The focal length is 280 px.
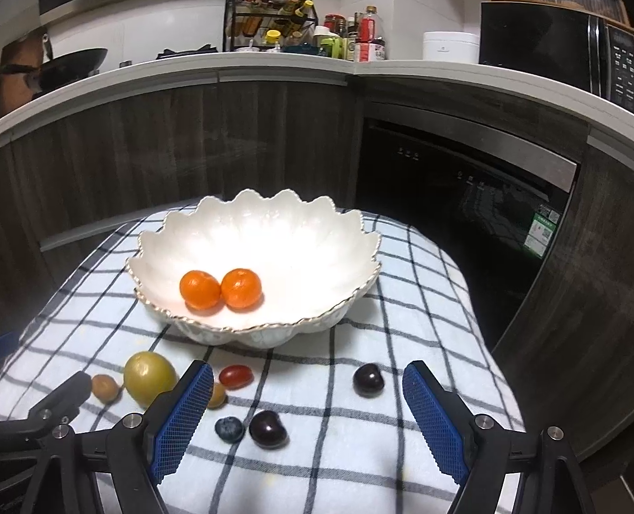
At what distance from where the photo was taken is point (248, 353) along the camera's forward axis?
0.252 m

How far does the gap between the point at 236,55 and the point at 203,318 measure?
0.615 m

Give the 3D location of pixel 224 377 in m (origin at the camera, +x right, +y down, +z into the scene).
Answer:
(-0.077, 0.099, 0.210)

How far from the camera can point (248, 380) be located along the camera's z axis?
21.9cm

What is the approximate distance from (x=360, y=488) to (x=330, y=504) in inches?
0.96

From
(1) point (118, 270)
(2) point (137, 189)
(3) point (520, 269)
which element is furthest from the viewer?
(2) point (137, 189)

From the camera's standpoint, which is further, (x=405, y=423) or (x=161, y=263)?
(x=161, y=263)

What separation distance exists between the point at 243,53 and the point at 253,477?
30.20 inches

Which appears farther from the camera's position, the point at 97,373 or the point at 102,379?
the point at 97,373

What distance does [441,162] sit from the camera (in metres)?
0.544

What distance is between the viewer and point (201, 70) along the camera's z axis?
1.720 ft

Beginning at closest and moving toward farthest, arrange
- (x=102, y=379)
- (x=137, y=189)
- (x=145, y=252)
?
(x=102, y=379)
(x=145, y=252)
(x=137, y=189)

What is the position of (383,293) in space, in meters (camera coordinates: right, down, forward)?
(0.082, 0.043, 0.338)

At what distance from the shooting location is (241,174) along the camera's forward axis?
2.403 ft

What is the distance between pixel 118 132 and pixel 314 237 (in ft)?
1.857

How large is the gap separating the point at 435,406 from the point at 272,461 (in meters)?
0.147

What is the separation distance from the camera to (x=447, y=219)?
56.9cm

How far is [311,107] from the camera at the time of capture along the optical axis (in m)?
0.710

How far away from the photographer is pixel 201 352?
246mm

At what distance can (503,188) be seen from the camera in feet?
1.380

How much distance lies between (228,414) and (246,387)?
0.102 ft

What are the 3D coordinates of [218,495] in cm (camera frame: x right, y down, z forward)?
(-6.7, 16.1, 13.1)

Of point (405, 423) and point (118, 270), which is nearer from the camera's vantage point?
point (405, 423)
